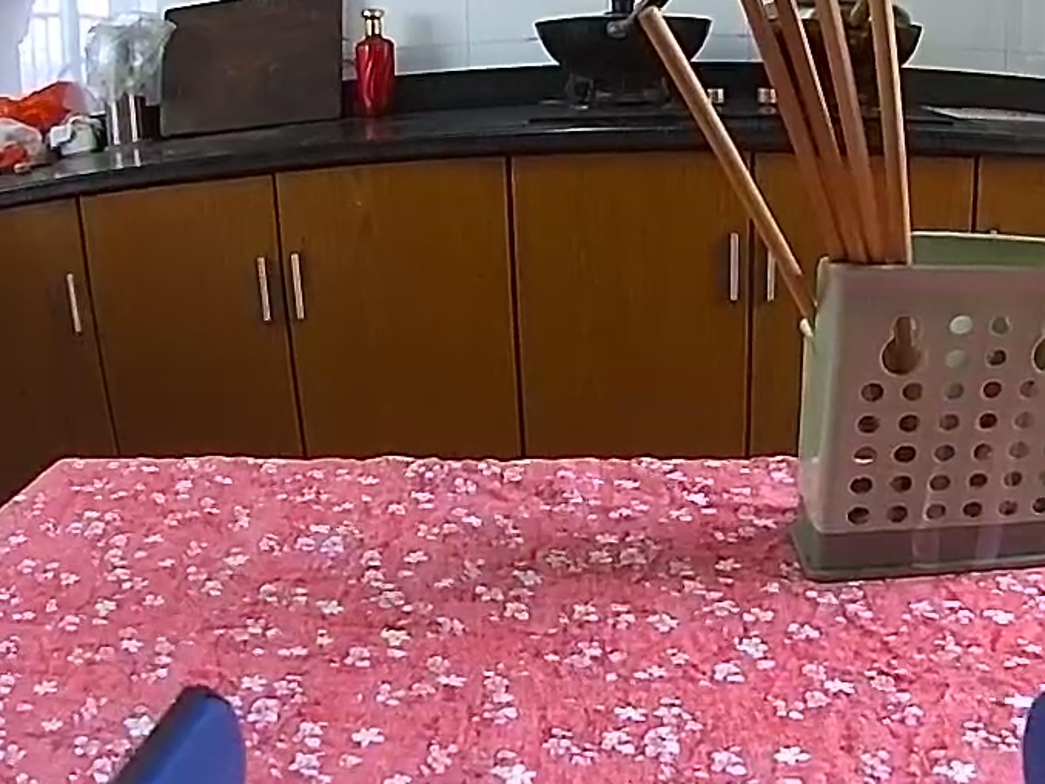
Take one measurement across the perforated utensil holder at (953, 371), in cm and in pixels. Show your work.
Actual span ≈ 15.1 cm
Edge pixels: (946, 570), (966, 235)
Span in the image = √((966 − 946)² + (570 − 235)²) = 336 px
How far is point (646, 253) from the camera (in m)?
1.453
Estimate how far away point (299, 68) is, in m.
1.762
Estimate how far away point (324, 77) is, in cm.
177.2
